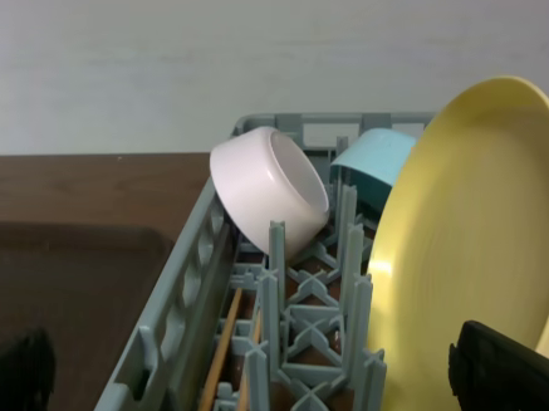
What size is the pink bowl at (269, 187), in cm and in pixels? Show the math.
True span: about 10.3 cm
Edges: (236, 139), (307, 244)
Span in the image = sqrt((307 - 236)^2 + (244 - 139)^2) = 127 px
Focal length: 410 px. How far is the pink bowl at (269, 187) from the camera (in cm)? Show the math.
Depth = focal length * true span / span in the image = 410 * 10.3 / 127 = 33.3 cm
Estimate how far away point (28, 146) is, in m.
0.647
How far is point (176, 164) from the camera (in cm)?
59.3
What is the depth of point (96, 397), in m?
0.274
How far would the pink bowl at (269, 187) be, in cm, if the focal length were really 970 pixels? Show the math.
Depth = focal length * true span / span in the image = 970 * 10.3 / 127 = 78.7 cm
